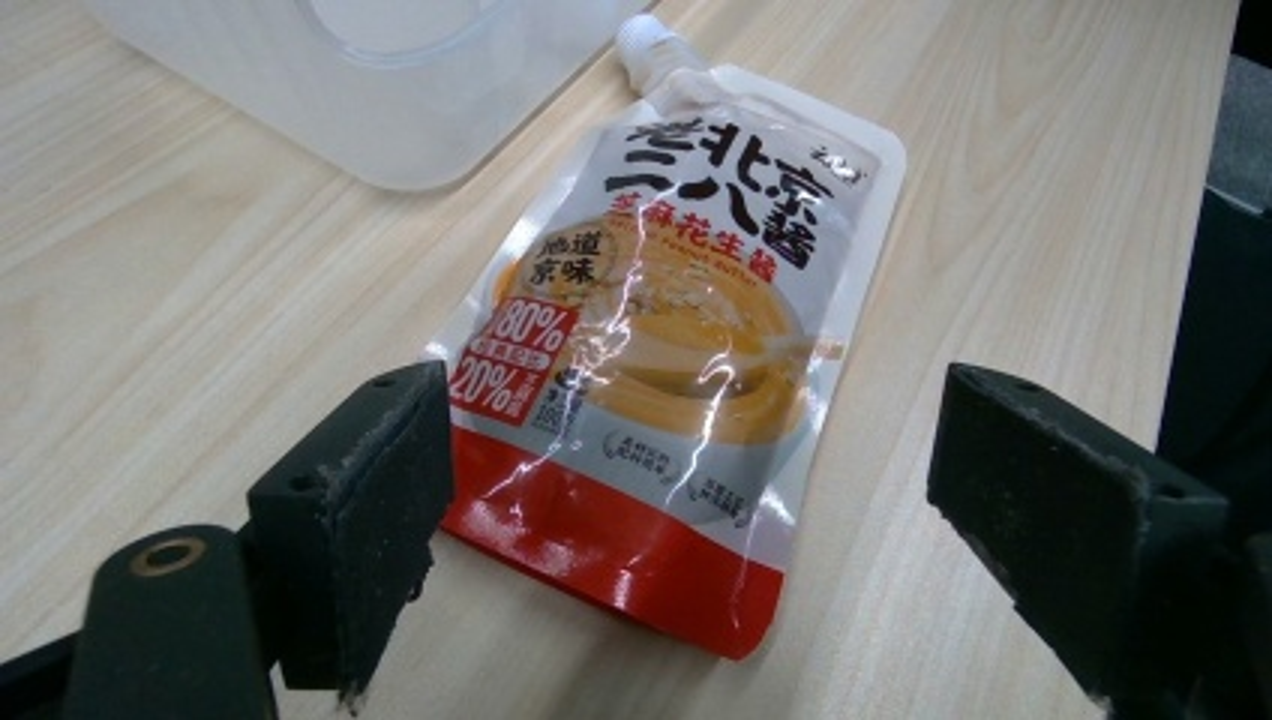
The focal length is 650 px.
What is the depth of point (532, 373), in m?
0.142
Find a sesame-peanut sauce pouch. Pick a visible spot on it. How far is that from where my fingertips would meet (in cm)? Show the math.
Where the fingertips would meet: at (691, 403), depth ≈ 11.4 cm
Sesame-peanut sauce pouch: at (643, 340), depth ≈ 14.5 cm
Forward = object depth - fingertip depth = 14.5 - 11.4 = 3.1 cm
Right of the fingertips ≈ -0.8 cm
Down from the fingertips ≈ -1.2 cm
Straight-line distance = √(forward² + right² + down²) = √(3.1² + (-0.8)² + (-1.2)²) = 3.4 cm
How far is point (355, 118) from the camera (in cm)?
14.8
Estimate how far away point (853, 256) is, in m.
0.177
